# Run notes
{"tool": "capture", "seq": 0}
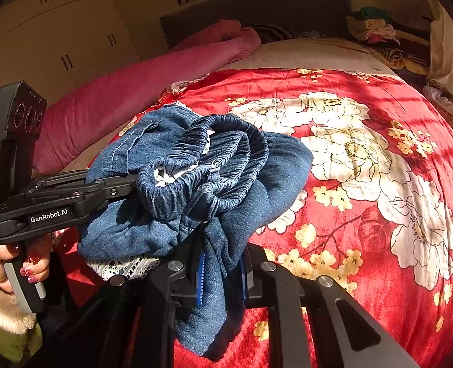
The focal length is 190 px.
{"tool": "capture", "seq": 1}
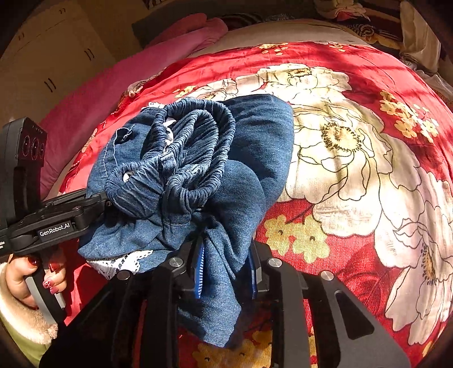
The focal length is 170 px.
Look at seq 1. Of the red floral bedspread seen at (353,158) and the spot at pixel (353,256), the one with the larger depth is the red floral bedspread seen at (353,158).
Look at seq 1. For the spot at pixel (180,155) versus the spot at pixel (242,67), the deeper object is the spot at pixel (242,67).
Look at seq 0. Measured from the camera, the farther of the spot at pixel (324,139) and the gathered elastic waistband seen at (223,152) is the spot at pixel (324,139).
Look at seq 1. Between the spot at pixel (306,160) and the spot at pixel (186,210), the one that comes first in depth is the spot at pixel (186,210).
